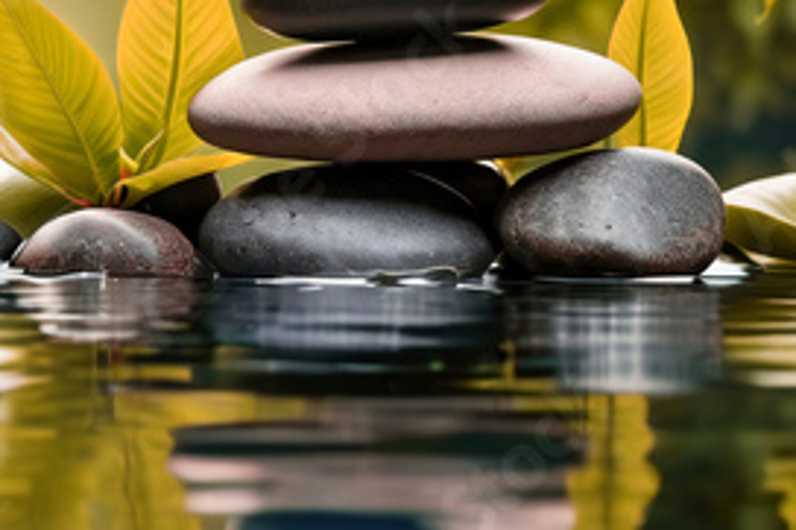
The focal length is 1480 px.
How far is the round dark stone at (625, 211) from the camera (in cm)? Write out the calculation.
Edges: (497, 217), (726, 217)
Actual size ~ 34.5 cm
Size in the image = 726 - 497 = 229 px
Distance = focal length * actual size / size in the image = 1480 * 34.5 / 229 = 223.0 cm
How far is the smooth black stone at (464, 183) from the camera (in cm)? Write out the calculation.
Edges: (409, 164), (494, 229)
Actual size ~ 18.5 cm
Size in the image = sqrt((494 - 409)**2 + (229 - 164)**2) = 107 px
Distance = focal length * actual size / size in the image = 1480 * 18.5 / 107 = 255.9 cm
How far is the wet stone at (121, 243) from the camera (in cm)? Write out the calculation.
Edges: (14, 260), (204, 264)
Actual size ~ 29.3 cm
Size in the image = sqrt((204 - 14)**2 + (264 - 260)**2) = 190 px
Distance = focal length * actual size / size in the image = 1480 * 29.3 / 190 = 228.2 cm
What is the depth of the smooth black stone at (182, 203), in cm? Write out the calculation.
Edges: (134, 206), (197, 241)
Actual size ~ 12.8 cm
Size in the image = sqrt((197 - 134)**2 + (241 - 206)**2) = 72 px
Distance = focal length * actual size / size in the image = 1480 * 12.8 / 72 = 263.1 cm
